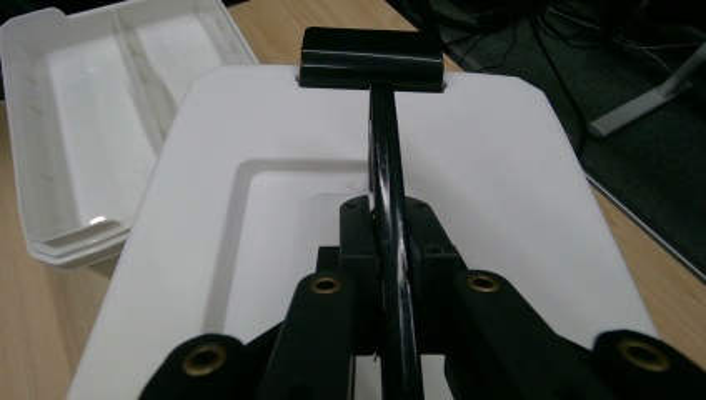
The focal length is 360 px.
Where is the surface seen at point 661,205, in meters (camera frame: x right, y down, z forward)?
(0.932, 0.019, 1.082)

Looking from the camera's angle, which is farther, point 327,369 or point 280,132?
point 280,132

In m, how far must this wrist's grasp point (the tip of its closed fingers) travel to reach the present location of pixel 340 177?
0.058

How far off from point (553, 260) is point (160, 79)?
451mm

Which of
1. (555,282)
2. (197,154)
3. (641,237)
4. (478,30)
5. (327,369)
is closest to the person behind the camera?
(327,369)

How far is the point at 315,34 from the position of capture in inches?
6.39

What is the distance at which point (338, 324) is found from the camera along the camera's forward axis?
0.194 feet

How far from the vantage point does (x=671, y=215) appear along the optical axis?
1066 millimetres

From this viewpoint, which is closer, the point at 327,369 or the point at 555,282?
the point at 327,369

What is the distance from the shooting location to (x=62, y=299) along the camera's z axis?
322 millimetres

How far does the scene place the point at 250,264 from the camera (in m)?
0.134

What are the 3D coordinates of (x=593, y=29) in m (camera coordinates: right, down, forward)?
(0.986, -0.696, 1.467)

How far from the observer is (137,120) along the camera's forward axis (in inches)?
14.99

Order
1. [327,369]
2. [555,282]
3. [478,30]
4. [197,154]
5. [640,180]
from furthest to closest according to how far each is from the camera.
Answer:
[478,30] > [640,180] > [197,154] > [555,282] > [327,369]

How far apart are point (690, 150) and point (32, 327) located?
1.656m

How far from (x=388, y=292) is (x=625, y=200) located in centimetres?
130.4

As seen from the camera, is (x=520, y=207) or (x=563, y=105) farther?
(x=563, y=105)

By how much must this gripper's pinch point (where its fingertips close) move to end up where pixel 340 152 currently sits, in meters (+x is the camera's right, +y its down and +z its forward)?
(-0.014, -0.028, 0.050)

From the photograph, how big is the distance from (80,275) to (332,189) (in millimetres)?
306

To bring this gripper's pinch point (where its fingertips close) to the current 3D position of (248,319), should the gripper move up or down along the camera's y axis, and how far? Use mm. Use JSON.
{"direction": "down", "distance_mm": 32}

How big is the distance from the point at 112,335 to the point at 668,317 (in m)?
0.418

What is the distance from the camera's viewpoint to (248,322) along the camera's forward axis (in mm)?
117

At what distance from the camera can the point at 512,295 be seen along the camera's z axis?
0.065 meters

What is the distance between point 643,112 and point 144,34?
1469mm

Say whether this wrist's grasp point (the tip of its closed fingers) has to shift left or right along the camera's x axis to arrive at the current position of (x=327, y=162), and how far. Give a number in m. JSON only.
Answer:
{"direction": "left", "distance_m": 0.020}

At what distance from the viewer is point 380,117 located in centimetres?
9.8

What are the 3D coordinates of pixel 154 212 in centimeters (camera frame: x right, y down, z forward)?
(-7.1, 0.5, 12.8)
